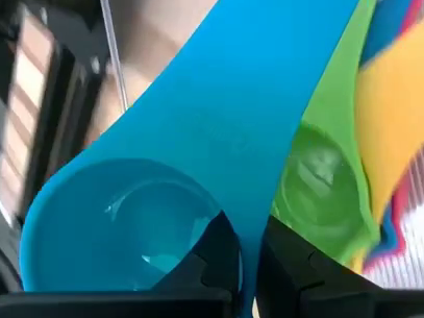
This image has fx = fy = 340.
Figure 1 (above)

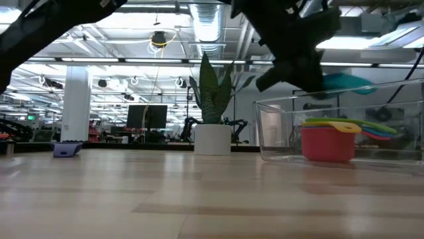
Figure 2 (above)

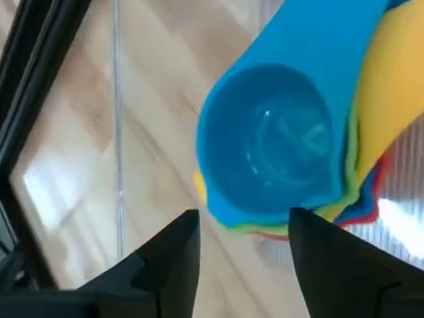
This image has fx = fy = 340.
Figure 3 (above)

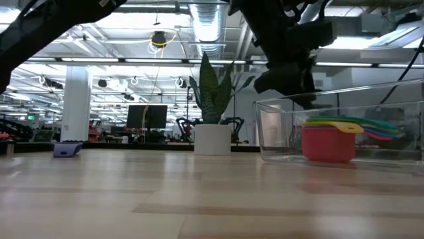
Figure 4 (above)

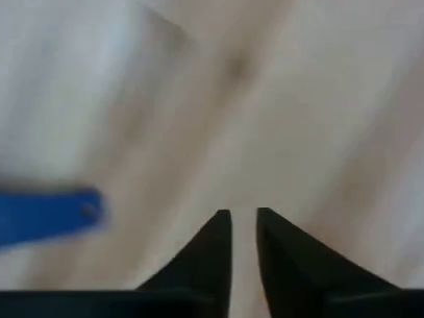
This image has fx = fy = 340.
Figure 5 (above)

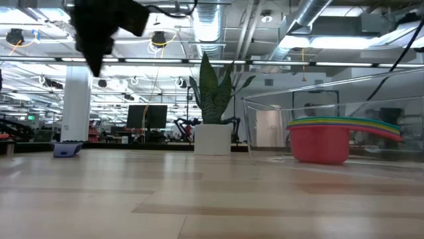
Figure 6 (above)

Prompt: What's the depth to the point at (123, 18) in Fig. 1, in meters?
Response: 0.314 m from the camera.

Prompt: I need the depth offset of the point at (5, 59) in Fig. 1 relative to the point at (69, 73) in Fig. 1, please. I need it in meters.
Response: The gap is 1.967 m.

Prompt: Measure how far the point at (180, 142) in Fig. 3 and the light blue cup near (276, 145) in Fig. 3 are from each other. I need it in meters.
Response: Close to 0.111 m.

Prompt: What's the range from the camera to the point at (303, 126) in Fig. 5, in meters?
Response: It's 0.236 m away.

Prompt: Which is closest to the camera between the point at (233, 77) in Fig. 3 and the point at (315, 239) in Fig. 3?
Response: The point at (315, 239) in Fig. 3 is nearer.

